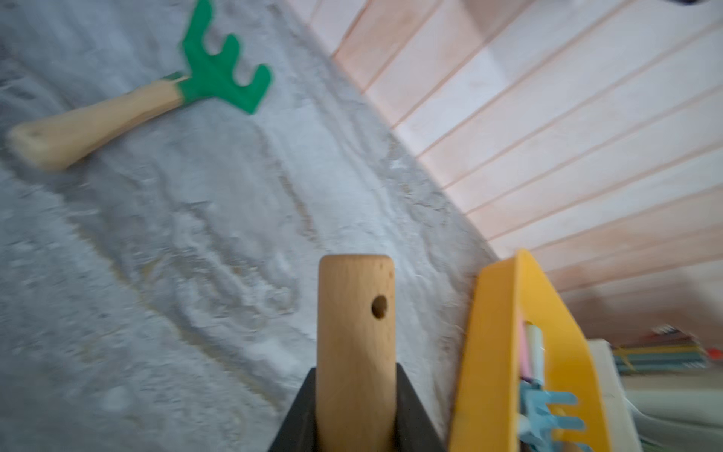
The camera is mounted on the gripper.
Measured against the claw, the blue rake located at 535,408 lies right.
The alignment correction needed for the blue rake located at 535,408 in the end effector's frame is 8.6 in right and 9.0 in down.
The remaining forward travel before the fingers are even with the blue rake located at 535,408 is 4.7 in.
